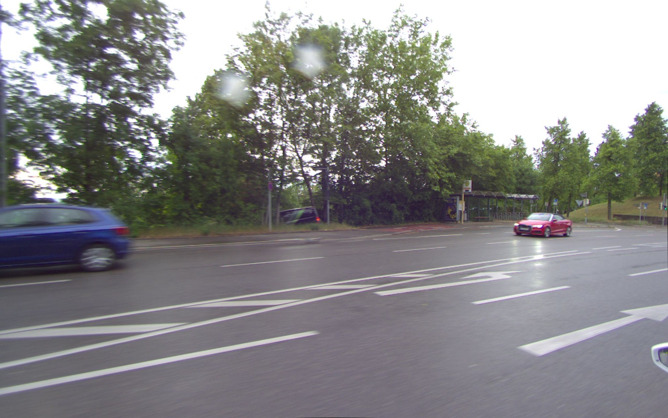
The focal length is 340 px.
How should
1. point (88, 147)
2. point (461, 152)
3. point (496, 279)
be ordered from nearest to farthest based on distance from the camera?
point (496, 279) → point (88, 147) → point (461, 152)

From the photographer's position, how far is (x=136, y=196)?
1365 centimetres

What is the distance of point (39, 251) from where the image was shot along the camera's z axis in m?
6.95

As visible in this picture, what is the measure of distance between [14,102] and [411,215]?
79.6ft

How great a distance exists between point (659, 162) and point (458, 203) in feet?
165

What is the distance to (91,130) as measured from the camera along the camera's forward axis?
1232 centimetres

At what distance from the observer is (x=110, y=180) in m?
13.5

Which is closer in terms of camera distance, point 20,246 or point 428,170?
point 20,246

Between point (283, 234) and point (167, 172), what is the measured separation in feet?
17.6

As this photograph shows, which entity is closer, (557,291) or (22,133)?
(557,291)

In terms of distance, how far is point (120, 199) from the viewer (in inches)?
524

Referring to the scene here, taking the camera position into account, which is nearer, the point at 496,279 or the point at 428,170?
the point at 496,279

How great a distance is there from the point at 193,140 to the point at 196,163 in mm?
1032

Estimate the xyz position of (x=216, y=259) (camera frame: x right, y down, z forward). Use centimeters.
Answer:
(-321, 124, 919)

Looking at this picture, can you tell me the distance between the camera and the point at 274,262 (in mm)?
8773

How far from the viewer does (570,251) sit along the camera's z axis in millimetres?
12533

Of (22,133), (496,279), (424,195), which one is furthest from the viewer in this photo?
(424,195)

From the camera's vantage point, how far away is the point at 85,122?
1290 cm

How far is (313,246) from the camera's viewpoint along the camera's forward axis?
40.2 ft

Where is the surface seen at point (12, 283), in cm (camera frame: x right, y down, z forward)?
(-583, 123, 615)

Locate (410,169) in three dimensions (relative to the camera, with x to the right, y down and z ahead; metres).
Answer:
(6.03, -3.35, 28.11)

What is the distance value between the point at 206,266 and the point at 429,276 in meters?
5.15

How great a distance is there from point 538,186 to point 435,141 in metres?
26.4
